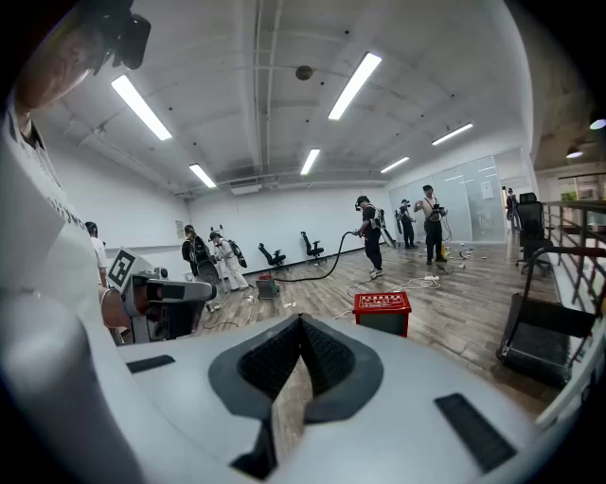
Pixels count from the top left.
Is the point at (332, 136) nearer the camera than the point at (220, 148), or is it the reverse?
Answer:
The point at (220, 148)
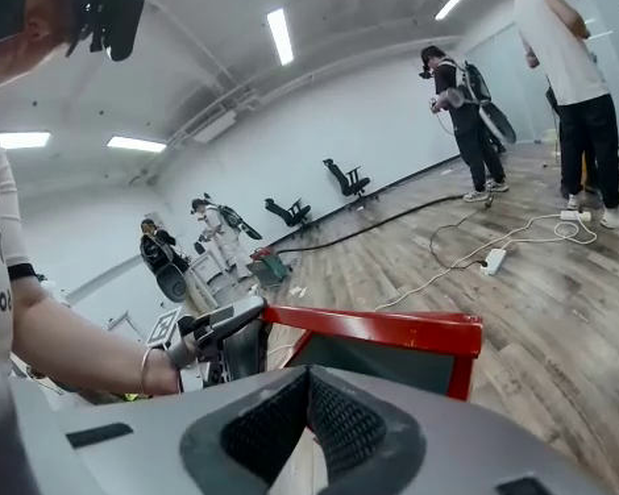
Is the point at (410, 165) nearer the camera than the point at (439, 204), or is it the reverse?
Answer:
The point at (439, 204)
